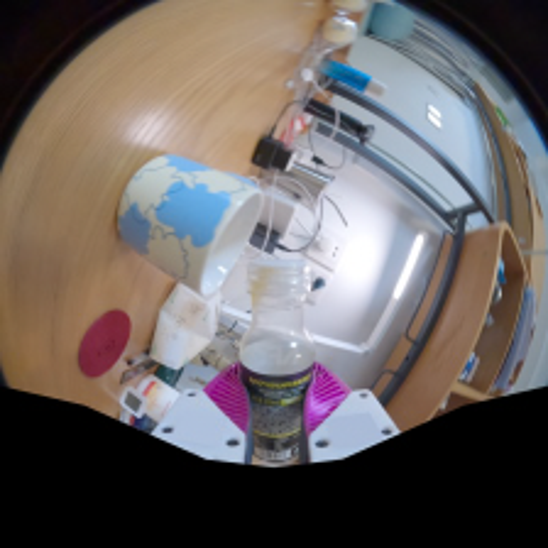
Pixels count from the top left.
- Work out how far the spot located at <392, 245> is from the camera's viewpoint.
- around 52.2 cm
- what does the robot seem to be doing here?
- it seems to be picking up or moving a clear bottle at the desk.
- Range to the round dark pink coaster located at <101, 346>?
- around 14.5 cm
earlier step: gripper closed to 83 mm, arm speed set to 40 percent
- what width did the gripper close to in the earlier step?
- it closed to 83 mm.
- What's the distance between the spot at <392, 187> and the spot located at <392, 245>?
- around 17.9 cm
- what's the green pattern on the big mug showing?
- the pattern on the mug is blue and cream, not green, and it looks like a map.
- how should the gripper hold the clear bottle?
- firmly but without crushing it
